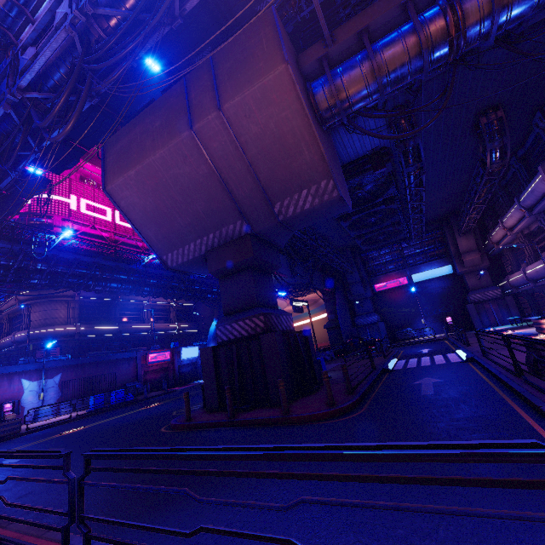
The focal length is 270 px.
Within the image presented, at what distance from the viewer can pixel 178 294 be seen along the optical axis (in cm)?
3331

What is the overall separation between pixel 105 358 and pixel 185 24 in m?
29.1

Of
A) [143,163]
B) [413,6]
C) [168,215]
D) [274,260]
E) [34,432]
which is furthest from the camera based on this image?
[34,432]

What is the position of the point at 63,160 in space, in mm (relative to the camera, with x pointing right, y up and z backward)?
(-16363, 8765, -21328)

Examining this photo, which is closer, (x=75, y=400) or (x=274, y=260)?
(x=274, y=260)

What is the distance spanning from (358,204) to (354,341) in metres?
14.1

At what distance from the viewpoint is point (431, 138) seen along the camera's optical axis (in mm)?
16984

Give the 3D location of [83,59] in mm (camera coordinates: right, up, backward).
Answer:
(-7003, 7920, -10117)

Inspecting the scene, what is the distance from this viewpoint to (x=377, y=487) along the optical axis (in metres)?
4.11

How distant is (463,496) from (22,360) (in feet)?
101

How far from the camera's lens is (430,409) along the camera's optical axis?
7195 millimetres

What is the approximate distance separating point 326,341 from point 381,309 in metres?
36.9

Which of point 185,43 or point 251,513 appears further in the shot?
point 185,43

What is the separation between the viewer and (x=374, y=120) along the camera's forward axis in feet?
48.0

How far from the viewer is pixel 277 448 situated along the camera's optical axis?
2.32 m

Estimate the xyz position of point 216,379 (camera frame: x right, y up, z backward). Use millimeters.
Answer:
(-2435, -4666, -11898)

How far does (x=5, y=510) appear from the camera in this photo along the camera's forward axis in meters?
5.94

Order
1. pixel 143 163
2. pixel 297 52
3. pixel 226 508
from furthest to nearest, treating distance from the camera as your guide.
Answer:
pixel 297 52 > pixel 143 163 > pixel 226 508

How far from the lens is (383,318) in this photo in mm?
36938

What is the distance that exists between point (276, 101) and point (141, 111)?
8.21m

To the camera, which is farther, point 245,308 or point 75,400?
point 75,400

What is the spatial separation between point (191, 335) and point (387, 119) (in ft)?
143

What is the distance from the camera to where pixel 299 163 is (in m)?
10.6
